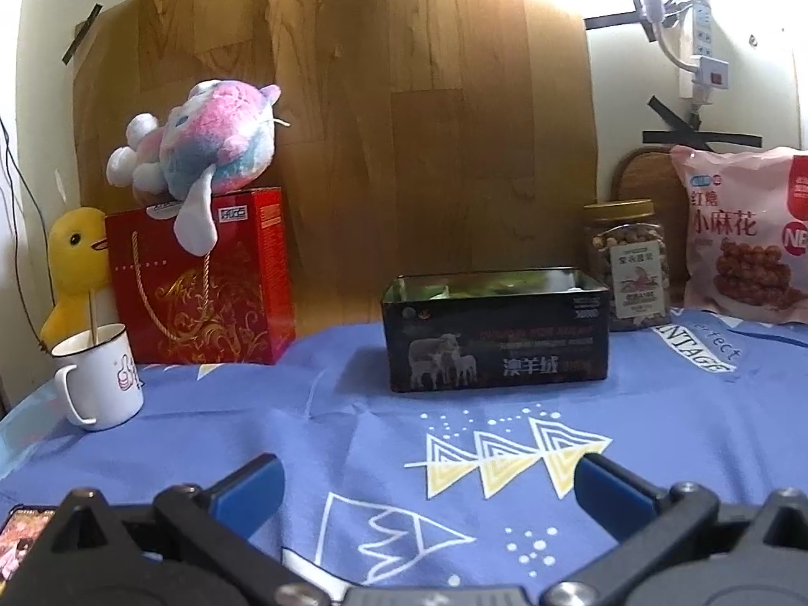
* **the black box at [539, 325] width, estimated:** 7.7 in
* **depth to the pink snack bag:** 18.4 in
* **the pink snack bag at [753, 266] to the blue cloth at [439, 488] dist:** 18.5 in
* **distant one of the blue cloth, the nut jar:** the nut jar
